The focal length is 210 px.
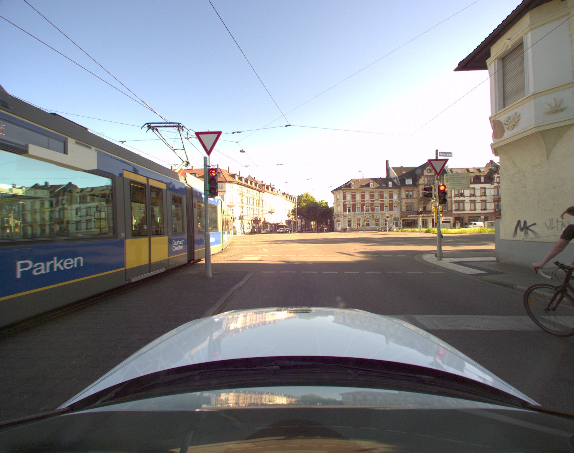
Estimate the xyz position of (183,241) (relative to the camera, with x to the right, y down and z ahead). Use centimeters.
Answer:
(-347, 53, 691)

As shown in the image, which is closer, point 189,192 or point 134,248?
point 134,248

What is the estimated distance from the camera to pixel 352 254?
11.1 meters

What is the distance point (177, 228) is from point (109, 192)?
2.63 metres

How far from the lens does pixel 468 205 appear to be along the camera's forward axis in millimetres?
56856

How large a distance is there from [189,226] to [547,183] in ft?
36.2

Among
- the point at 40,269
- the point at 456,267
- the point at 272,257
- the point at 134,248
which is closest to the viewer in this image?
the point at 40,269

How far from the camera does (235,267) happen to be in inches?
301

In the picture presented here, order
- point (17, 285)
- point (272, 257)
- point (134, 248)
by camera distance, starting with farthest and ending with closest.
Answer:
point (272, 257) > point (134, 248) > point (17, 285)

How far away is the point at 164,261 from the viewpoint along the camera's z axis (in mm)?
5891

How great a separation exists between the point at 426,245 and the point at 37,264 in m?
17.4

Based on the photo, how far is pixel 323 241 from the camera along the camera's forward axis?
63.7ft

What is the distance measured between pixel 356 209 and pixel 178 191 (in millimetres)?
54948

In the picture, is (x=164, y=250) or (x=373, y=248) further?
(x=373, y=248)

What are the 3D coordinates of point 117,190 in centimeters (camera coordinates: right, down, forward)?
(-354, -70, 437)

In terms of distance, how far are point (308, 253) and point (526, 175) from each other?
858 cm

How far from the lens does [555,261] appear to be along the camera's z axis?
3047 mm

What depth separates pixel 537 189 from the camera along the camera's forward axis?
21.0 ft

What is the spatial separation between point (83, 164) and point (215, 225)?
6416mm

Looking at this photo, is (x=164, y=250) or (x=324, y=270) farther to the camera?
(x=324, y=270)

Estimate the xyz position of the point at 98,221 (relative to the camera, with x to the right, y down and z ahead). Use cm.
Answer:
(-366, -7, 408)

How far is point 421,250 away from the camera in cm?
1219

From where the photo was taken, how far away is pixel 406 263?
27.4ft
